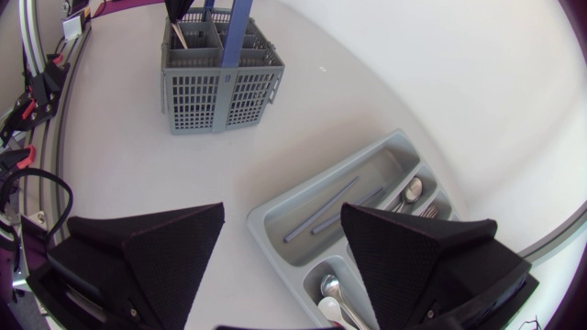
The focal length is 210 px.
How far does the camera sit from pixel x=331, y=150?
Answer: 37 centimeters.
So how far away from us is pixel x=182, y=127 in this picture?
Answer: 27 centimeters.
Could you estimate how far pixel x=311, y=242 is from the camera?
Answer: 25 centimeters.
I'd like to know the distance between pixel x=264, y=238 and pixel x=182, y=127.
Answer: 19 centimeters.
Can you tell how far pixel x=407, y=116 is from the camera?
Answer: 58 centimeters.
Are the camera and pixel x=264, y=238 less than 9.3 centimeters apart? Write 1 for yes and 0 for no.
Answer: 0
